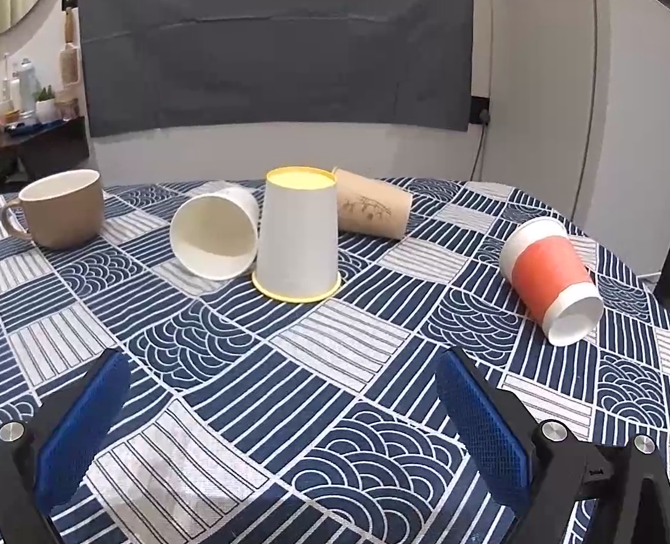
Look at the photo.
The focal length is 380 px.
> What distance separates the spot at (180, 507) from the spot at (442, 71)?
(A) 59.2 cm
(B) 116.4 cm
(C) 83.0 cm
(B)
> The spot at (217, 362) is how far from the spot at (177, 156)?
(A) 140.9 cm
(B) 64.3 cm
(C) 95.2 cm
(C)
> Who's farther from the camera here, the spot at (177, 156) or the spot at (180, 507)?
(A) the spot at (177, 156)
(B) the spot at (180, 507)
(A)
> How much more depth does the spot at (204, 378) have than the spot at (43, 448)?
(A) 6.7 cm
(B) 16.7 cm
(C) 10.6 cm
(D) 26.2 cm
(B)
